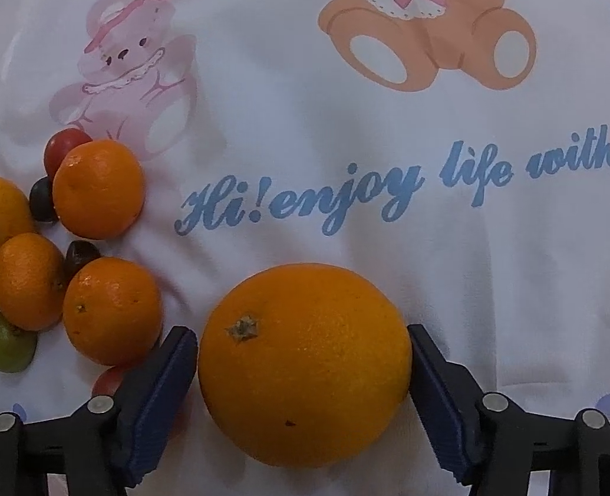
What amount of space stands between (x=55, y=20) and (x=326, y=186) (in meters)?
0.250

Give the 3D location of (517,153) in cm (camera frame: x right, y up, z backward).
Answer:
(8.3, 3.6, -12.0)

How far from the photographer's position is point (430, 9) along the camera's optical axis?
13.7 cm

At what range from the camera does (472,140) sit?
124 mm

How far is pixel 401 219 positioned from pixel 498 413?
73mm

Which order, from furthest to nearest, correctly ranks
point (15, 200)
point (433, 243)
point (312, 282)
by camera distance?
point (15, 200) > point (433, 243) > point (312, 282)

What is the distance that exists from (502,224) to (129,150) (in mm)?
151

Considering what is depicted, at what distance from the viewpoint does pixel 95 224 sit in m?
0.130

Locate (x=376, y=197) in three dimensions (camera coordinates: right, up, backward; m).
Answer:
(0.025, 0.017, -0.125)

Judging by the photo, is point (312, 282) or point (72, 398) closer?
point (312, 282)

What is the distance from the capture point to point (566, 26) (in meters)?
0.122

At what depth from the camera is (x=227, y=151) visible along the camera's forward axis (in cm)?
13.8

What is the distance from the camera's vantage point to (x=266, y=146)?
0.444 feet

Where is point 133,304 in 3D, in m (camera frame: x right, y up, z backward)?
(-0.061, -0.020, -0.119)

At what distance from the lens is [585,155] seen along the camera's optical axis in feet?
0.369

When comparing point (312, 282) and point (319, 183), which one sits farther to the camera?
point (319, 183)

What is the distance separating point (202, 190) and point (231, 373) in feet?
0.251

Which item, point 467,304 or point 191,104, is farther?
point 191,104

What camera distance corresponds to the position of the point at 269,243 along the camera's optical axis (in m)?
0.129

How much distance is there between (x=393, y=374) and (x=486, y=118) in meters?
0.103

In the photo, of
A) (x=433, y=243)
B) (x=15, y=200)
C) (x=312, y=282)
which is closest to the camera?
(x=312, y=282)

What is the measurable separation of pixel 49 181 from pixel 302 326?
0.513 ft

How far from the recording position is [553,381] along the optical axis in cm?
10.1
